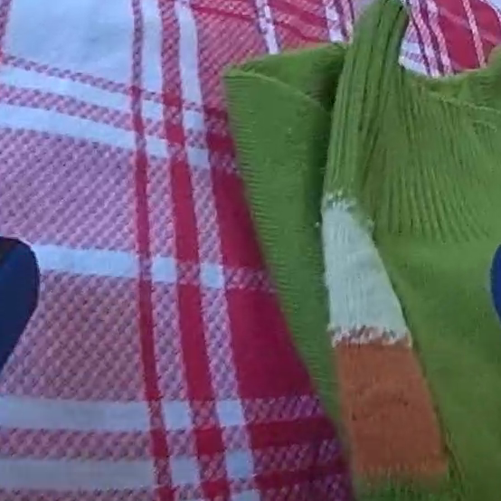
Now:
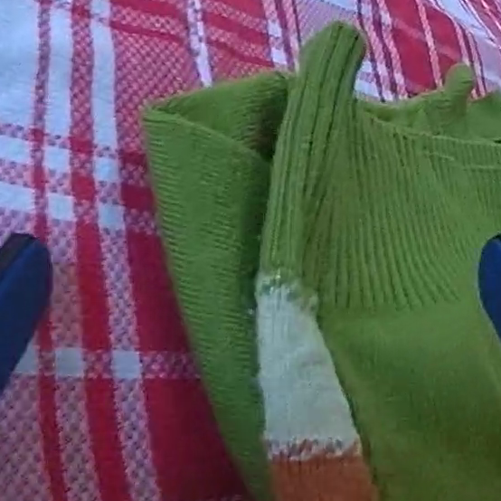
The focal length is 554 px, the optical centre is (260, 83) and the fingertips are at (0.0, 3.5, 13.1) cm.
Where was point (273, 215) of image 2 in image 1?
[334, 149]
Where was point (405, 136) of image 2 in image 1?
[450, 103]
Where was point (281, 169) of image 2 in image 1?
[340, 112]
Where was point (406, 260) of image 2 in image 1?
[451, 202]
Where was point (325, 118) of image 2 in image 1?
[376, 71]
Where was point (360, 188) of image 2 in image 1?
[409, 141]
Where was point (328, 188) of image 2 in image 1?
[381, 131]
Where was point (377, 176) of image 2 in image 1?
[425, 133]
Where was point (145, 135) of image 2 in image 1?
[225, 93]
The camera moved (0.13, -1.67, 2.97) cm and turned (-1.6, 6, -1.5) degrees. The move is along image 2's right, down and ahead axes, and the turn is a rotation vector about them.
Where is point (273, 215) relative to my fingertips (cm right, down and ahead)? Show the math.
Match in image 1: (334, 149)
Lens distortion: small
With the camera's turn undone = (334, 149) rotated by (1.6, -6, 1.5) degrees = (274, 134)
Parallax in y = 134 - 215 = -81 px
Pixels from centre = 134 - 83 = 51 px
Depth = (focal length · move down - pixels from centre · move ahead) / parallax = (554 · (-1.67) - 51 · 2.97) / (-81) = (-925.18 - 151.47) / (-81) = -1076.65 / (-81) = 13.3 cm
Right of the camera = (x - centre x) · depth / focal length = (273 - 260) · 13.3 / 554 = 0.3 cm
Down from the camera = (y - centre y) · depth / focal length = (215 - 83) · 13.3 / 554 = 3.2 cm
Offset = (right, down, depth) - fingertips = (0.3, 3.2, 13.3) - (0.0, 3.5, 13.1) = (0.3, -0.3, 0.2) cm
Would closing now pinch that exact spot? yes
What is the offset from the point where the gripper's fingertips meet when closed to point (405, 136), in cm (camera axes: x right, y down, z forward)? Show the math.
Match in image 1: (450, 103)
Lens distortion: small
With the camera's turn undone = (450, 103) rotated by (1.6, -6, 1.5) degrees = (387, 91)
Parallax in y = 91 - 136 = -45 px
Pixels from centre = 91 - 83 = 8 px
Depth = (focal length · move down - pixels from centre · move ahead) / parallax = (554 · (-1.67) - 8 · 2.97) / (-45) = (-925.18 - 23.76) / (-45) = -948.94 / (-45) = 21.1 cm
Right of the camera ≈ 5.7 cm
Down from the camera ≈ 2.1 cm
Offset = (right, down, depth) - fingertips = (5.7, 2.1, 21.1) - (0.0, 3.5, 13.1) = (5.7, -1.4, 8.0) cm
Would closing now pinch that exact spot? no
